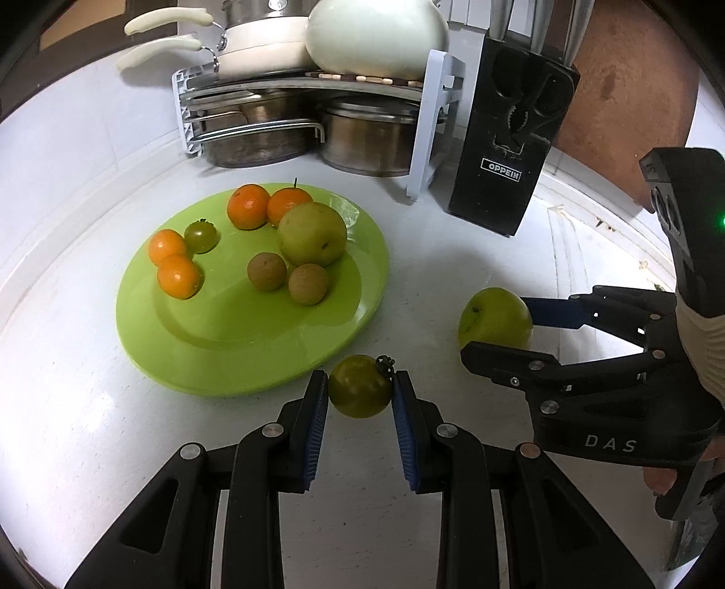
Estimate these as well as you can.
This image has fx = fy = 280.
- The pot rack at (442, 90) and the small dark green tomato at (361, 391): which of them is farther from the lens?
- The pot rack.
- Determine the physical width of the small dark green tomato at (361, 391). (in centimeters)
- 2.4 centimeters.
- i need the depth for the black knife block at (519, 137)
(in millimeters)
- 193 millimeters.
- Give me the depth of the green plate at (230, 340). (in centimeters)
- 16.2 centimeters.
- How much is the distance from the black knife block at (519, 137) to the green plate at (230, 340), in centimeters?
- 29.4 centimeters.
